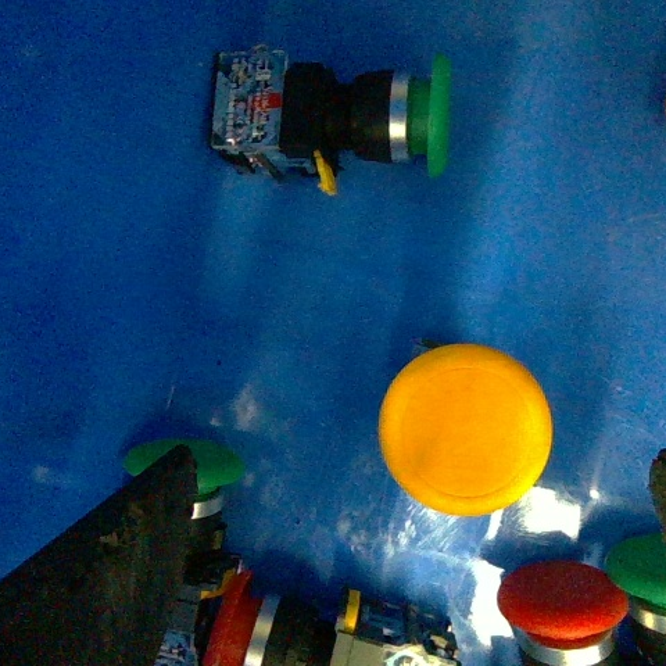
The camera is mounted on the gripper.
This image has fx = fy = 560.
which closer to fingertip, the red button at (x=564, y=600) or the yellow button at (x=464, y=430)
The yellow button
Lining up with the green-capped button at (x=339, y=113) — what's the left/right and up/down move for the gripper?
Left 1.6 centimeters / up 4.6 centimeters
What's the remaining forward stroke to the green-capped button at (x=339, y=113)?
9.7 centimeters
